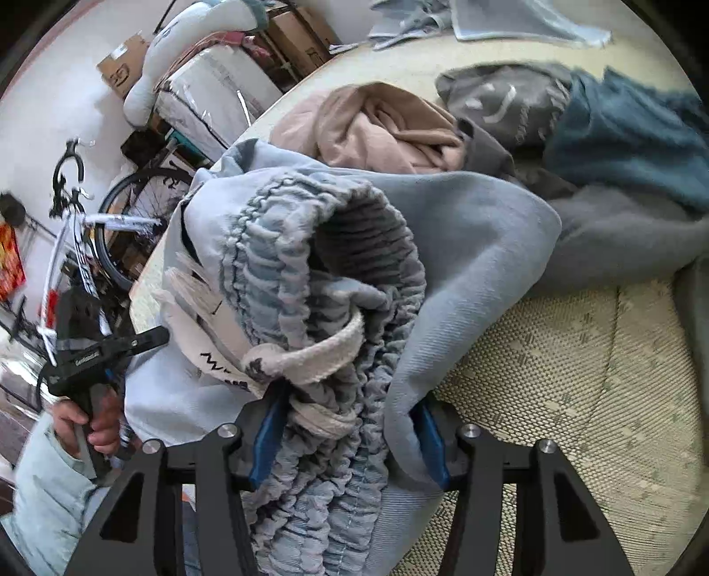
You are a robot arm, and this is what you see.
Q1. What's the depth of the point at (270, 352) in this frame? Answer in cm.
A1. 9.2 cm

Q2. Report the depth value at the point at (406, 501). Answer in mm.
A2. 95 mm

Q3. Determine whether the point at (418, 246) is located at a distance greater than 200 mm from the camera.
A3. no

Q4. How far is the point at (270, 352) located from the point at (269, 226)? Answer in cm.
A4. 4.3 cm

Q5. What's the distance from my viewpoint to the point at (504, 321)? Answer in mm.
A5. 130 mm

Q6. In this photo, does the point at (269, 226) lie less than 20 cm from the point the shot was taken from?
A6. yes

